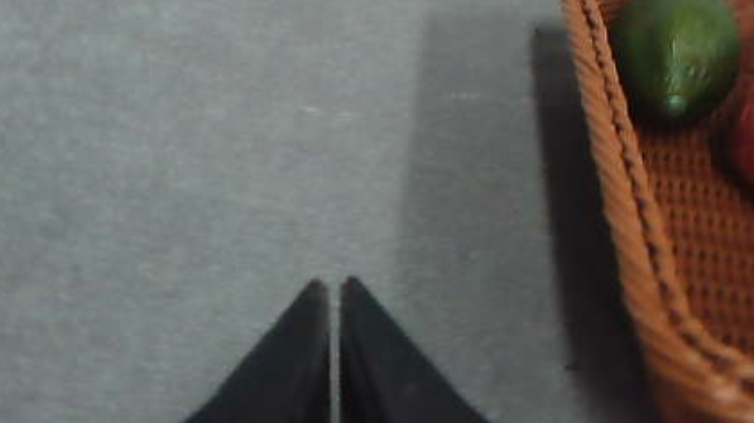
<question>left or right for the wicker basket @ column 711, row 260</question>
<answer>right</answer>
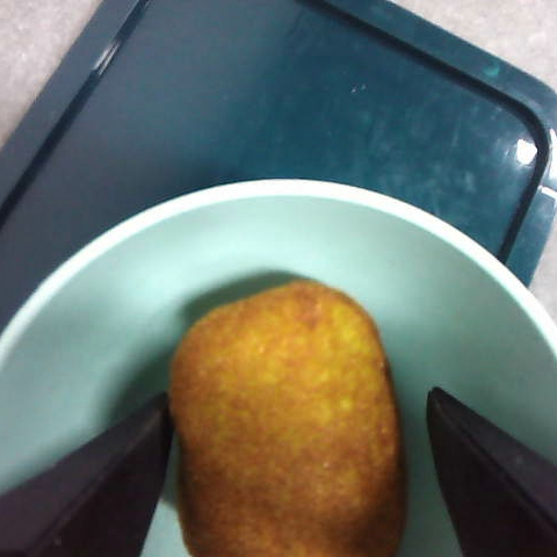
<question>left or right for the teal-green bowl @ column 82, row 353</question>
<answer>left</answer>
